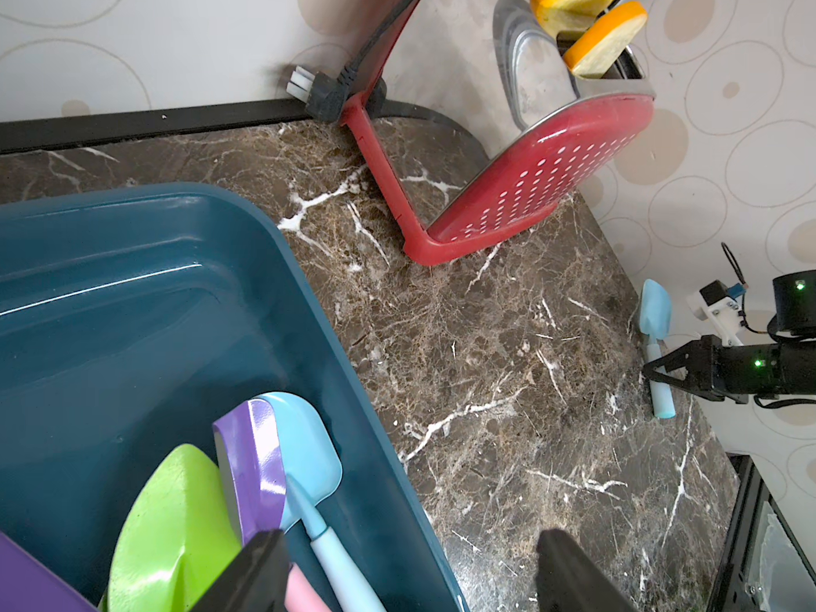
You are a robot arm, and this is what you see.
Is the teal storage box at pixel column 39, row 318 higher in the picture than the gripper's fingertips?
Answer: Yes
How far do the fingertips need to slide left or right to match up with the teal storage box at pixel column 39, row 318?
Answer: Left by 22.5 cm
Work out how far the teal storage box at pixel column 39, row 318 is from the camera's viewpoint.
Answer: Around 23.6 cm
